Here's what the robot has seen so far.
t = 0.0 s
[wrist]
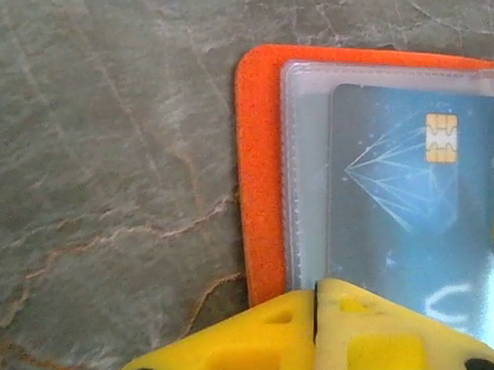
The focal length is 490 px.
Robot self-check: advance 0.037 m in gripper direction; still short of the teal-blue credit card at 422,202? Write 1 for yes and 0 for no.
0

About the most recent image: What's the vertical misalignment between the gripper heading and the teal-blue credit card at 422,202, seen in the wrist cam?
up 0.008 m

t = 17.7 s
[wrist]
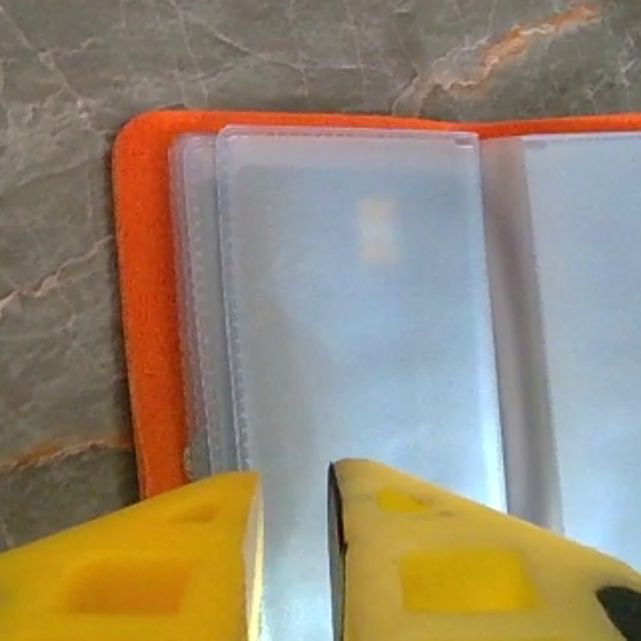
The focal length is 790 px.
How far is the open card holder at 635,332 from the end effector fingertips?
approx. 0.092 m

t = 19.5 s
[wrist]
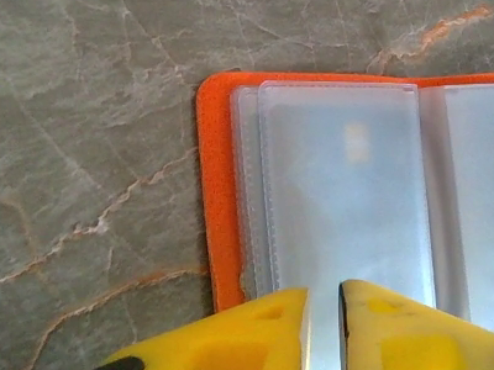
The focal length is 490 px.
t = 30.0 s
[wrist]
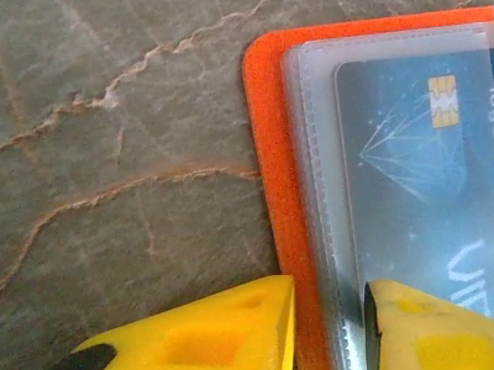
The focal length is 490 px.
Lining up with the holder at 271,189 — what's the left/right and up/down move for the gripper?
left 0.010 m, up 0.021 m

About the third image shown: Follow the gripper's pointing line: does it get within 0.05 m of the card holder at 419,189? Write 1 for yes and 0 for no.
1

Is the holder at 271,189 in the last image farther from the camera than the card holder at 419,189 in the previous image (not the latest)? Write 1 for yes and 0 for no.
0

